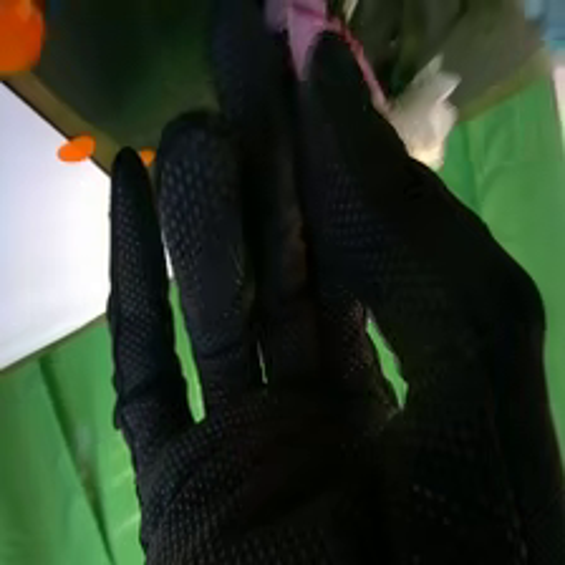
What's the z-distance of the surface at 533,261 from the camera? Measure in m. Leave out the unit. 0.898
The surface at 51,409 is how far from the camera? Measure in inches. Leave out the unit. 31.7
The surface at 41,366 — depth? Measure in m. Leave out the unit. 0.805
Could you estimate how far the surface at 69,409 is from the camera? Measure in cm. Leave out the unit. 81.6
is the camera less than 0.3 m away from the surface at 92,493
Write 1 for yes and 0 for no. 0
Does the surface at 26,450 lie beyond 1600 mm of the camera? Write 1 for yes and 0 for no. 0
